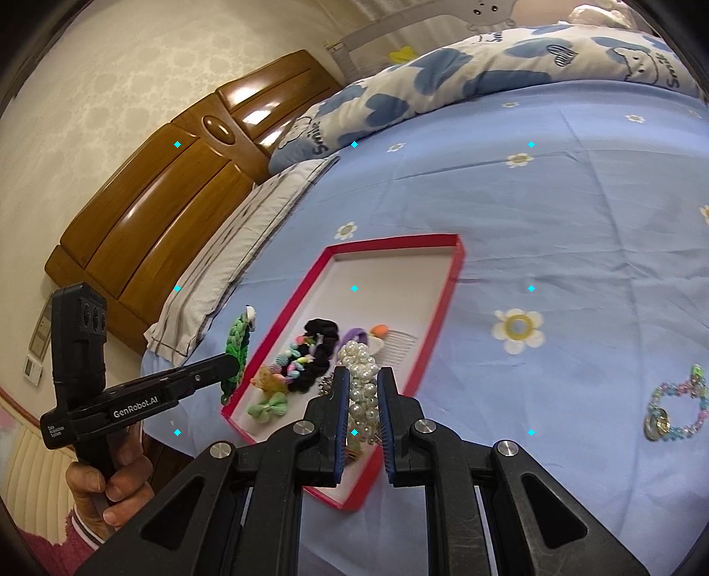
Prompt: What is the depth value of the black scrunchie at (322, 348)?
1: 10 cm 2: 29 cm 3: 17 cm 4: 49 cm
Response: 2

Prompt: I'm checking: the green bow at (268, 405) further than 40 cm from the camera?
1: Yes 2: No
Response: 2

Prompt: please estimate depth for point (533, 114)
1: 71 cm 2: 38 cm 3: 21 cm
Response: 2

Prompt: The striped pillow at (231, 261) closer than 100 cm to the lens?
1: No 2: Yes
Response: 2

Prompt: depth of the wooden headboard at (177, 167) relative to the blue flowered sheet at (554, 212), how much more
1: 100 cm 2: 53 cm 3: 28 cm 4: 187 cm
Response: 2

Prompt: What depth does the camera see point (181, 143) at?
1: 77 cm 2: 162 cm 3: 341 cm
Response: 1

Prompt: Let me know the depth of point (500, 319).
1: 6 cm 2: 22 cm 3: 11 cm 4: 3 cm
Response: 2

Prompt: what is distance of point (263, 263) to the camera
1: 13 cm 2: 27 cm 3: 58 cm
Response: 3

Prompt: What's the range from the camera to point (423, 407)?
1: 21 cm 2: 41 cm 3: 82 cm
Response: 1

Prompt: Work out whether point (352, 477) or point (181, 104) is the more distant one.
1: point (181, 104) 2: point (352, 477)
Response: 1

